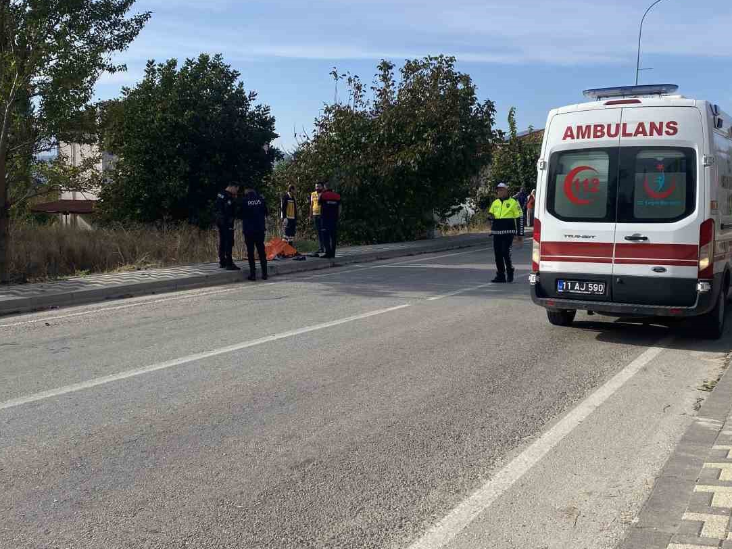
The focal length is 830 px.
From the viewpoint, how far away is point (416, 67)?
2817 centimetres

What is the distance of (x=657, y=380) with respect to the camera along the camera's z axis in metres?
7.31

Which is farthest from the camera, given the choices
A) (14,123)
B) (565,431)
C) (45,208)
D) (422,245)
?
(45,208)

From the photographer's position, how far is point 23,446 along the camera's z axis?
200 inches

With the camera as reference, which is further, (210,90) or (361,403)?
(210,90)

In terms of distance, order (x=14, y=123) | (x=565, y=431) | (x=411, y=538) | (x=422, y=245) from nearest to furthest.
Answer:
(x=411, y=538) < (x=565, y=431) < (x=14, y=123) < (x=422, y=245)

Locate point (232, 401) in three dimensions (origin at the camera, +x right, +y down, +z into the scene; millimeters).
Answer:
(-1003, 960, 6205)

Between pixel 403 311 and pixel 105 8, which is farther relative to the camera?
pixel 105 8

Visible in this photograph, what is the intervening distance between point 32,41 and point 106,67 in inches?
66.1

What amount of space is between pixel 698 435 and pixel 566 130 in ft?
15.7

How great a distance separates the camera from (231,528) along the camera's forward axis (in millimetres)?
3964

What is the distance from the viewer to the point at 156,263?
59.2ft

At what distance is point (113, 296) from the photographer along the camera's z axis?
1289 cm

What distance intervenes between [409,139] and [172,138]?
26.3 feet

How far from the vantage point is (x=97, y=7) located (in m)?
17.3

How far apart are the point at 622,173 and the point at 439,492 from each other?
5.55 metres

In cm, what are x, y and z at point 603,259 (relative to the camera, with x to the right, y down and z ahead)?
(255, -16, 900)

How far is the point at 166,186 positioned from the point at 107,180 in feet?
7.60

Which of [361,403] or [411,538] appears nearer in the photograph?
[411,538]

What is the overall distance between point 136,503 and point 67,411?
1946 millimetres

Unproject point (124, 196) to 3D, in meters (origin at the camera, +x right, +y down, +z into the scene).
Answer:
(-8.47, -2.73, 28.85)

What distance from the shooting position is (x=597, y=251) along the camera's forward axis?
9034 mm

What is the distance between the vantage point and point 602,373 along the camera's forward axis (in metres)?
7.55
